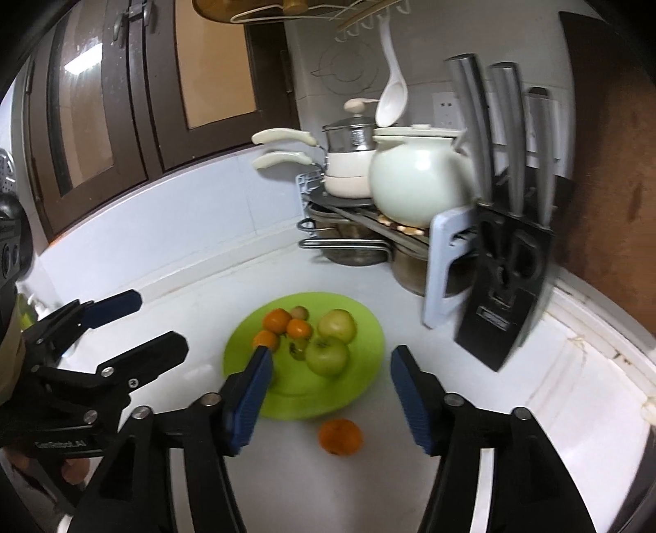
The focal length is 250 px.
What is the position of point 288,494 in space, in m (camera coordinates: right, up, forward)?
(-0.043, -0.208, 0.180)

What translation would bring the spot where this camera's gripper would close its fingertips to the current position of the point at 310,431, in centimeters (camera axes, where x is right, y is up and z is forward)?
(-2.4, -12.6, 11.1)

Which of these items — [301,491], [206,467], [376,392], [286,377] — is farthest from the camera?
[286,377]

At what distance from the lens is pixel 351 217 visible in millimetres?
396

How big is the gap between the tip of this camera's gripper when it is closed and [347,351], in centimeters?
16.4

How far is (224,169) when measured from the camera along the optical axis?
0.469m

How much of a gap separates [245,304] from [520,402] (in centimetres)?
45.9

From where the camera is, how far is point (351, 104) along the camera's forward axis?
37.7 cm

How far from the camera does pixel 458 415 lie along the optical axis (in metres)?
0.062

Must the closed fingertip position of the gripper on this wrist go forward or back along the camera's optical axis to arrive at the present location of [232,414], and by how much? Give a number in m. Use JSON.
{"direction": "back", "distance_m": 0.064}

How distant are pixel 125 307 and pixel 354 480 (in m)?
0.254

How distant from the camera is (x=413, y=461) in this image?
19.5 cm

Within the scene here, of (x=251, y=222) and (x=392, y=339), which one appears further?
(x=251, y=222)

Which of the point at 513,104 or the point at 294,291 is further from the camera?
the point at 294,291

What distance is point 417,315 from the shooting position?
366mm

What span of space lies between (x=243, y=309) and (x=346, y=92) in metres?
0.493

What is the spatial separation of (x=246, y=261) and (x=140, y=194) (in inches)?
11.91

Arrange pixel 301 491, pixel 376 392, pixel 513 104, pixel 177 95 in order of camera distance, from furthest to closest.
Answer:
pixel 177 95, pixel 376 392, pixel 301 491, pixel 513 104

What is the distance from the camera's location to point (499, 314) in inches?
9.33

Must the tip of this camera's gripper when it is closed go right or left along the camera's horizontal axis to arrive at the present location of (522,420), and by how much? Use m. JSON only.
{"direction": "right", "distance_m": 0.060}

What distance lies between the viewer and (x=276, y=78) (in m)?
0.461

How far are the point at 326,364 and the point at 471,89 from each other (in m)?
0.294

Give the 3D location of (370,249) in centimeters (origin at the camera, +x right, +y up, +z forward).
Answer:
(6.5, 5.5, 42.8)

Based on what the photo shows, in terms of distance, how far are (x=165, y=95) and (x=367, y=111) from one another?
1.491 ft

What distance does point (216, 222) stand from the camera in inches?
20.32

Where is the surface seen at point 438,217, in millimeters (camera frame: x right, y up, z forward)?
(111, 68, 242)
